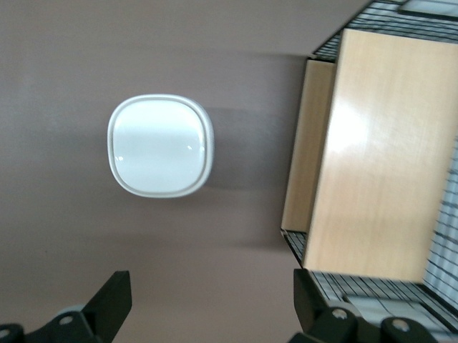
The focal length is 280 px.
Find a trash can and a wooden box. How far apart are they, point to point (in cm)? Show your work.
Trash can: at (161, 144), depth ≈ 34.4 cm
Wooden box: at (371, 158), depth ≈ 32.3 cm
Gap in the image plane ≈ 25.3 cm
Depth gap = 34.4 − 32.3 = 2.1 cm
Distance = √(gap in the image plane² + depth gap²) = √(25.3² + 2.1²) = 25.4 cm
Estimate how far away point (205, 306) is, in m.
0.521
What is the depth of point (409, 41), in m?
0.306
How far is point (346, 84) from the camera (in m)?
0.311
